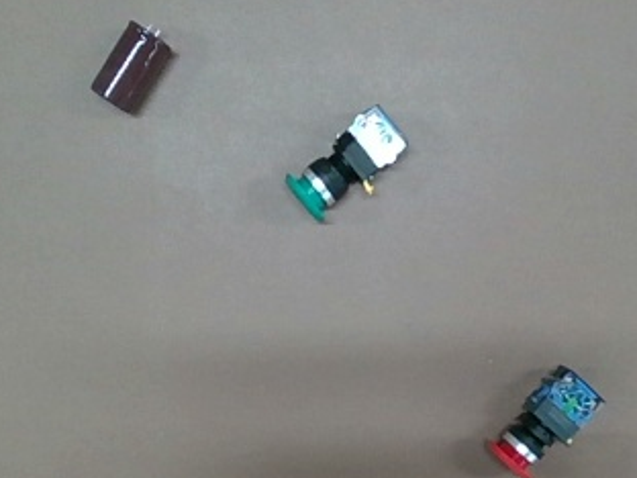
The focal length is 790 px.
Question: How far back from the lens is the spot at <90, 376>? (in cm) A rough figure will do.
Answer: About 55 centimeters

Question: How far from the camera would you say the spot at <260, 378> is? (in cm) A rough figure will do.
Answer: About 55 centimeters

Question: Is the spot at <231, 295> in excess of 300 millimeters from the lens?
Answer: Yes

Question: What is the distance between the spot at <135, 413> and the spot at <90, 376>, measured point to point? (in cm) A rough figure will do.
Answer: About 4 centimeters

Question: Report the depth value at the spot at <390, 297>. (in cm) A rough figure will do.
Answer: About 54 centimeters

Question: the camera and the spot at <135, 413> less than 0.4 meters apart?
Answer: No

